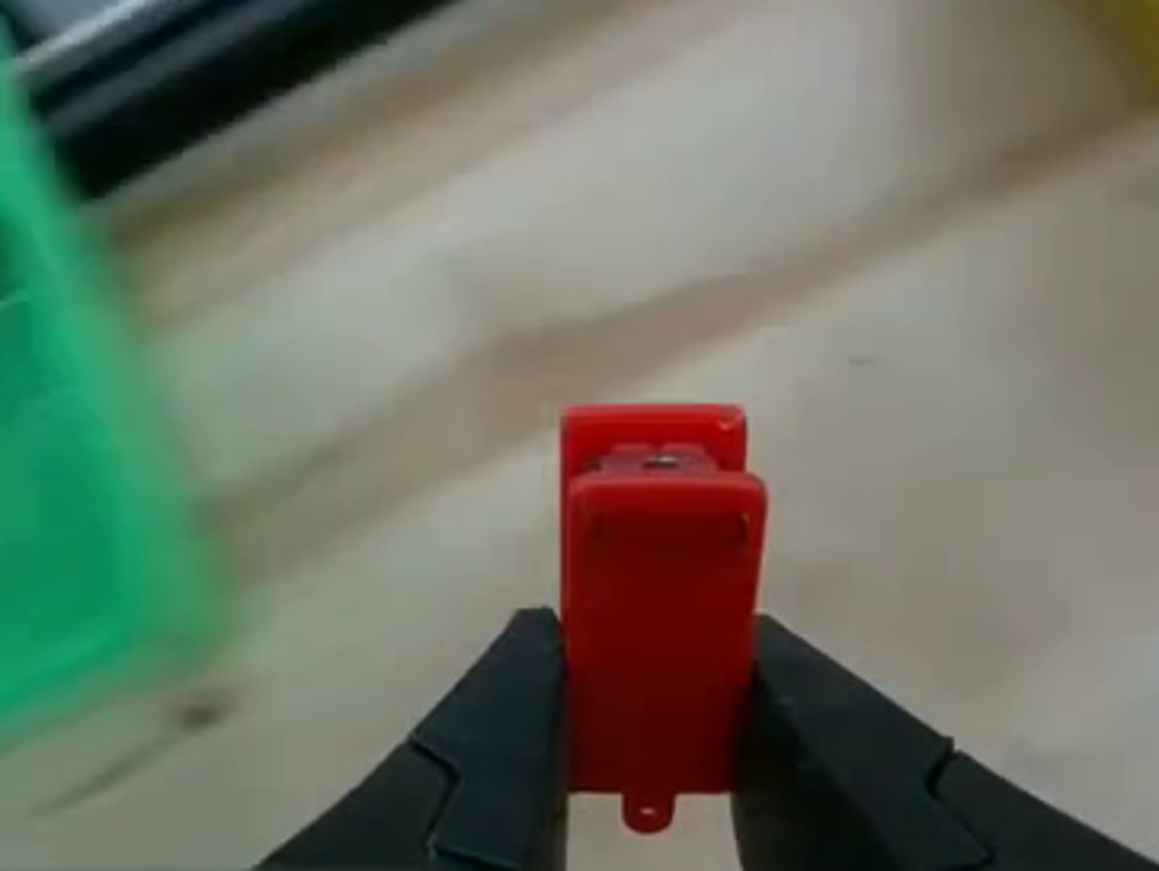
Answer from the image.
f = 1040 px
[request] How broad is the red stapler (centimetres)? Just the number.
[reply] 1.6
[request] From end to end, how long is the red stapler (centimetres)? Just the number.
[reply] 4.0
